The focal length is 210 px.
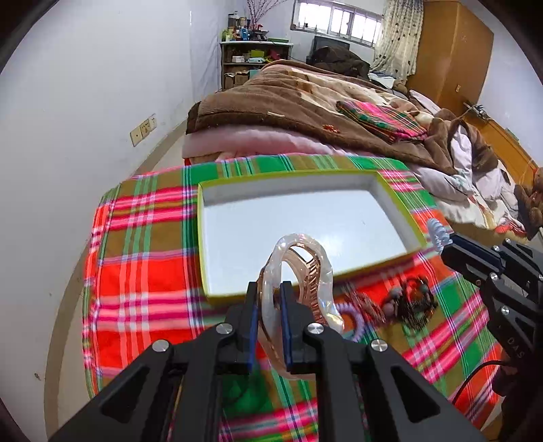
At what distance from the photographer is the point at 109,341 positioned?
0.149 metres

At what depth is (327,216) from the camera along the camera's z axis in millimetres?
273

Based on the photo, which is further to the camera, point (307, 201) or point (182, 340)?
point (307, 201)

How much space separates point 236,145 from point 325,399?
47.9cm

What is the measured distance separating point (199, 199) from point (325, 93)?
2.704 feet

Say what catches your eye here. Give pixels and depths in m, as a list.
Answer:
- white floor (351, 224): 0.268 m
- plaid-covered tabletop (136, 265): 0.205 m

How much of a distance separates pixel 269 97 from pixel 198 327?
56.5cm

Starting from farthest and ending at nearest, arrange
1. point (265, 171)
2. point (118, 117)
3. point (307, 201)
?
point (118, 117) > point (265, 171) > point (307, 201)

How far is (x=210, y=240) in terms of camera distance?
0.238m

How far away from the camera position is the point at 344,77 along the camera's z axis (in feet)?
4.089

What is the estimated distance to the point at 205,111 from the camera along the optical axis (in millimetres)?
430

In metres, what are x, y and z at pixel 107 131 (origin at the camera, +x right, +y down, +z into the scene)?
(-0.727, -0.465, 0.652)

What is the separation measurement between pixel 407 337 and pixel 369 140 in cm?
51.6

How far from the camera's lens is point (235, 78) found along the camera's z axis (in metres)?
1.741

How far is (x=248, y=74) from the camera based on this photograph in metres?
1.718

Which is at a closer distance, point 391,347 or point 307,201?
point 391,347

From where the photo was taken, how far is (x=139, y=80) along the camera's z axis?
2.341 ft

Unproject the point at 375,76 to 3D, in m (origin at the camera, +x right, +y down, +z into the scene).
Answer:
(1.223, -1.787, 1.638)
